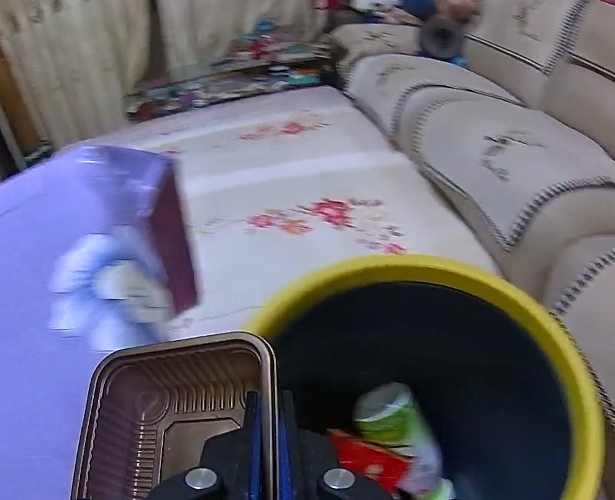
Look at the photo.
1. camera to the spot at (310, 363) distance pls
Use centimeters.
27.4 centimeters
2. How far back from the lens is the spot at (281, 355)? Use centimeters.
24.4 centimeters
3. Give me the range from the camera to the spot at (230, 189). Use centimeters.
131.3 centimeters
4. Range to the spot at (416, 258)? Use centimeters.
26.5 centimeters
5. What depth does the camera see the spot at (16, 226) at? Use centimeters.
26.0 centimeters
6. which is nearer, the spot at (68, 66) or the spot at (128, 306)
The spot at (128, 306)
